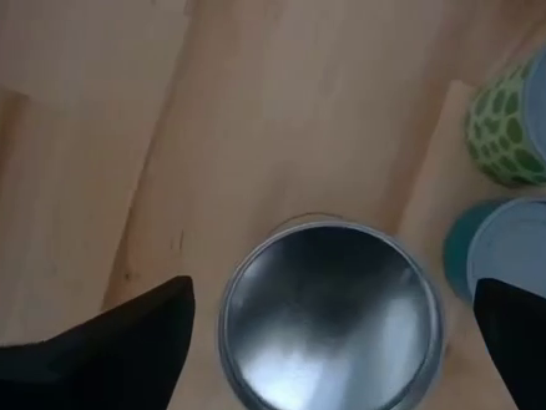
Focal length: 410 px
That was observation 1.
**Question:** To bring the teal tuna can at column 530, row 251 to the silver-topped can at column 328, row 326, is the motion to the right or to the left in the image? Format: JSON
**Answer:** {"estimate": "left"}

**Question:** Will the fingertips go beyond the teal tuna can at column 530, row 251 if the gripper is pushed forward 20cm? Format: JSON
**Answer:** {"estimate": true}

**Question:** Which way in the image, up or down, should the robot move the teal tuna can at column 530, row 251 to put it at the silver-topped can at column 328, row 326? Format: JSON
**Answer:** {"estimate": "down"}

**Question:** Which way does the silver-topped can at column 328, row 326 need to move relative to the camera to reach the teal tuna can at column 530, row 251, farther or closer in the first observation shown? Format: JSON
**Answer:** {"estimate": "farther"}

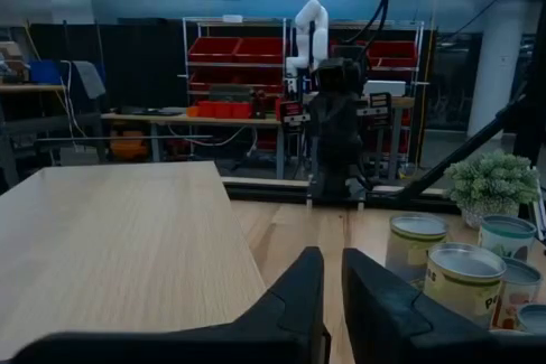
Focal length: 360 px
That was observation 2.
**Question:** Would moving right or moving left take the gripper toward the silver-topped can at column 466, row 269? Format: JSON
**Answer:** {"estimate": "right"}

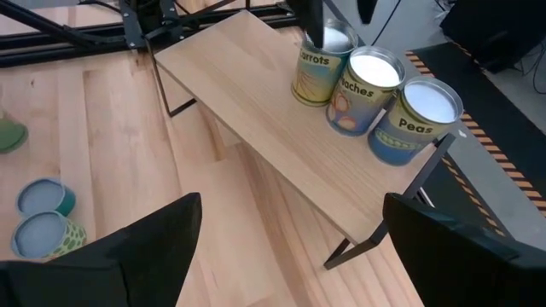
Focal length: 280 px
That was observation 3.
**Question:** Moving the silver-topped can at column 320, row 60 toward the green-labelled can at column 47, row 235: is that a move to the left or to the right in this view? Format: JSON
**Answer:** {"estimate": "left"}

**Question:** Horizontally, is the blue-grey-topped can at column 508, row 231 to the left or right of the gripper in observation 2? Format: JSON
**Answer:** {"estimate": "right"}

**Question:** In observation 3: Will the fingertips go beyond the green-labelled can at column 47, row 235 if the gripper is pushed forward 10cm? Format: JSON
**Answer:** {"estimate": false}

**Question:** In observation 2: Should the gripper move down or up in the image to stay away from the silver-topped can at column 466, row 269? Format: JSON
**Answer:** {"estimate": "up"}

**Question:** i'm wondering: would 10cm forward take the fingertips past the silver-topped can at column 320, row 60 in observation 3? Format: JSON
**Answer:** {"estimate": false}

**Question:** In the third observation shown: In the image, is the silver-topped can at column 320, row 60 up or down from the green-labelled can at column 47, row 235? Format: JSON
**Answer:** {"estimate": "up"}

